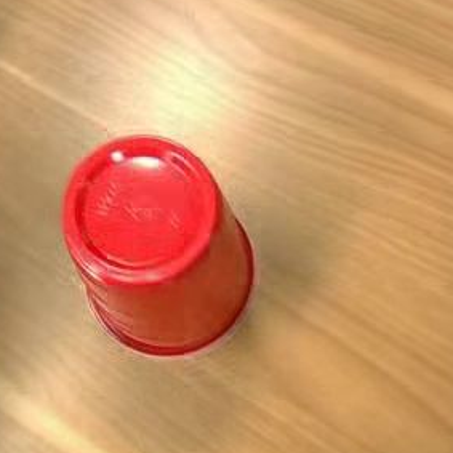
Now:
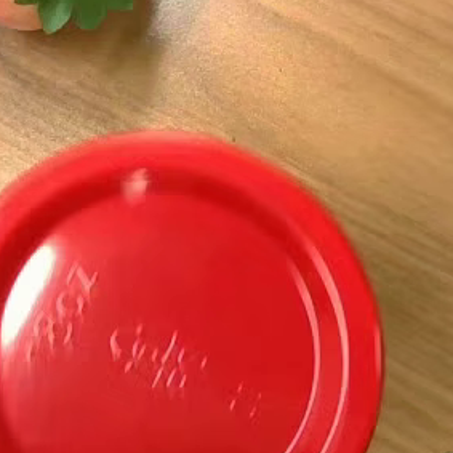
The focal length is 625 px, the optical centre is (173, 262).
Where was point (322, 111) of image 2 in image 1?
[331, 382]
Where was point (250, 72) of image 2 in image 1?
[289, 354]
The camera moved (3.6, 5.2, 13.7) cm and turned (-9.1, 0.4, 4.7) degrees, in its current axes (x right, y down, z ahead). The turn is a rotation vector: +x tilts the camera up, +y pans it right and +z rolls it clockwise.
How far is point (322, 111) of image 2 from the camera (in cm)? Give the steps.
Match in image 1: (331, 382)
Lens distortion: small
Corrected for the turn = (331, 382) rotated by (9.1, -0.4, -4.7) degrees = (329, 268)
Parallax in y = 268 − 111 = 157 px
Pixels from centre = 268 − 262 = 6 px
Depth = (focal length × move down − pixels from centre × move ahead) / parallax = (625 × 5.2 − 6 × 13.7) / 157 = (3250 − 82.2) / 157 = 3167.8 / 157 = 20.2 cm
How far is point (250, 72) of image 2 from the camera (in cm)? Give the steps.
Match in image 1: (289, 354)
Lens distortion: small
Corrected for the turn = (289, 354) rotated by (9.1, -0.4, -4.7) degrees = (286, 245)
Parallax in y = 245 − 72 = 173 px
Pixels from centre = 245 − 262 = -17 px
Depth = (focal length × move down − pixels from centre × move ahead) / parallax = (625 × 5.2 − (-17) × 13.7) / 173 = (3250 − (-232.9)) / 173 = 3482.9 / 173 = 20.1 cm
